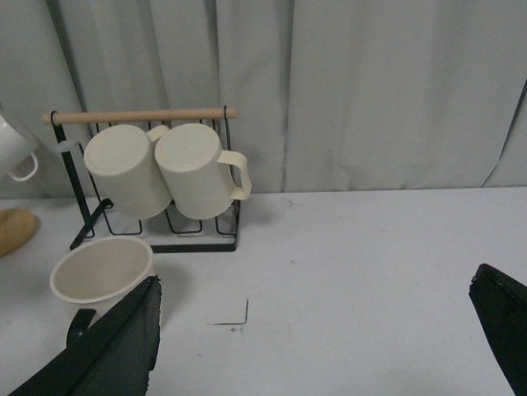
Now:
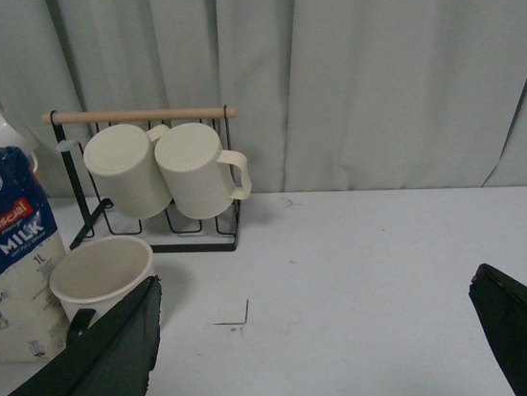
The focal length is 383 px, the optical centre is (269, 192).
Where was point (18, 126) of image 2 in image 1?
[19, 126]
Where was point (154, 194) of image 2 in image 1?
[154, 194]
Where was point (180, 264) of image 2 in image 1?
[180, 264]
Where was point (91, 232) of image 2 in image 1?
[91, 232]
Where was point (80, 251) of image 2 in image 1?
[79, 251]
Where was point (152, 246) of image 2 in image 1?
[152, 247]
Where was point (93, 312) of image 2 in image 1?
[93, 312]
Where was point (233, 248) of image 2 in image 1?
[233, 249]
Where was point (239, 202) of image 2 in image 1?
[239, 203]
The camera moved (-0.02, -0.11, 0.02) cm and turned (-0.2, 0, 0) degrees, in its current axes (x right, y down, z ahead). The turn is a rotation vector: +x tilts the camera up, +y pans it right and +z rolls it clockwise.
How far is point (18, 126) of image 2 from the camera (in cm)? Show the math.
Same point in image 1: (19, 126)
Lens distortion: small
Corrected for the turn = (19, 126) rotated by (0.2, 0, 0) degrees = (19, 125)
Disparity in x = 19 − 18 = 1 px, too small to triangulate
Estimated depth ≈ 50.6 cm
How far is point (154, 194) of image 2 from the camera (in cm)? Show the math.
Same point in image 1: (154, 194)
Lens distortion: small
Corrected for the turn = (154, 194) rotated by (0.2, 0, 0) degrees = (154, 193)
Disparity in y = 193 − 194 = -1 px, too small to triangulate
Estimated depth ≈ 45.9 cm
